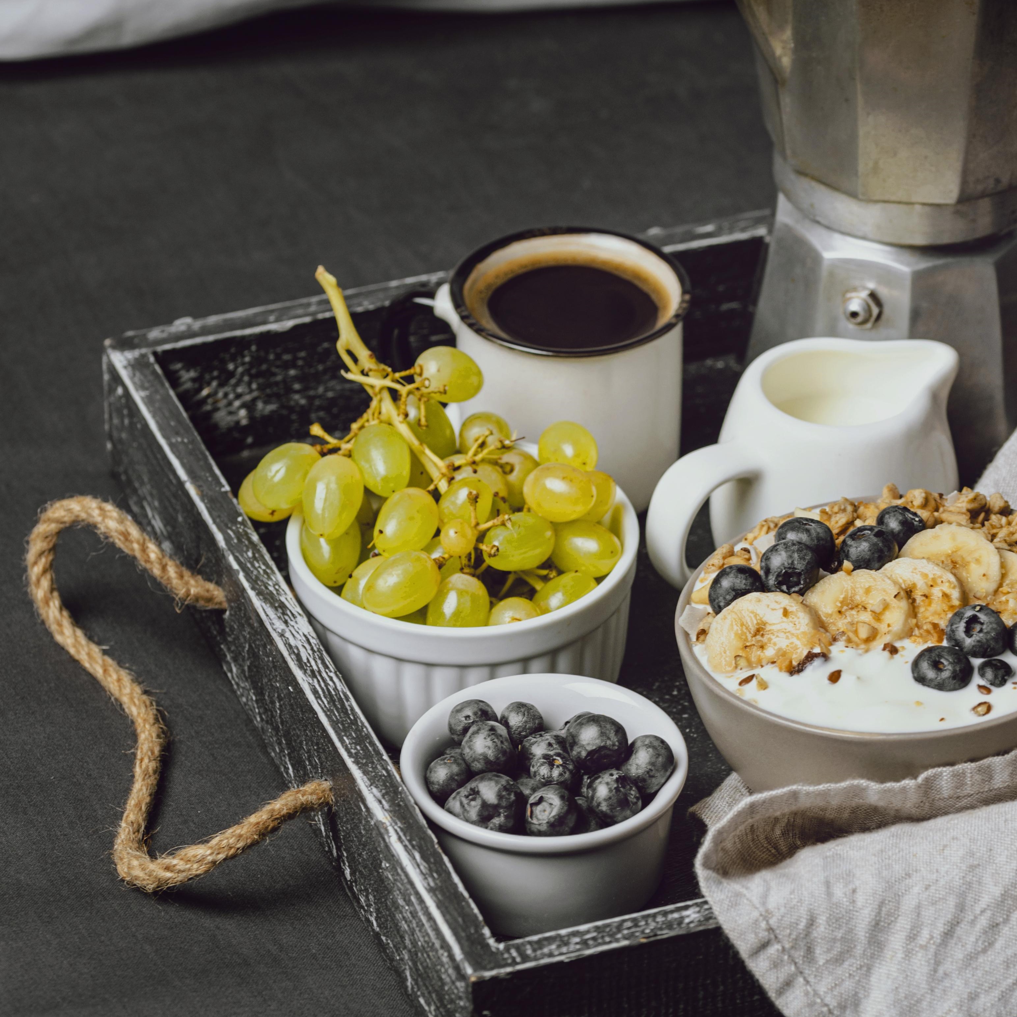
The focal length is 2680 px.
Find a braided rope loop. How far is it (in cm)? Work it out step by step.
Position in the image: (139, 700)
Edge pixels: (66, 500), (212, 865)
Size in pixels = sqrt((212 - 66)^2 + (865 - 500)^2) = 393 px
Physical size ≈ 11.9 cm
Depth = focal length * physical size / size in pixels = 2680 * 11.9 / 393 = 81.2 cm
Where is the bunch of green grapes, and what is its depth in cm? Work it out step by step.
Position in the image: (439, 500)
Edge pixels: (280, 446), (617, 561)
Size in pixels = sqrt((617 - 280)^2 + (561 - 446)^2) = 356 px
Physical size ≈ 10.4 cm
Depth = focal length * physical size / size in pixels = 2680 * 10.4 / 356 = 78.3 cm
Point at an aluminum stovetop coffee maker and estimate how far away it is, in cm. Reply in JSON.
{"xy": [946, 55], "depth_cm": 80.7}
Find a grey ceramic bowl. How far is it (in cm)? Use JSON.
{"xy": [862, 753], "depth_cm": 70.6}
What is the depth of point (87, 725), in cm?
81.4
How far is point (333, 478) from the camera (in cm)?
77.0
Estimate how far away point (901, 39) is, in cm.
80.6
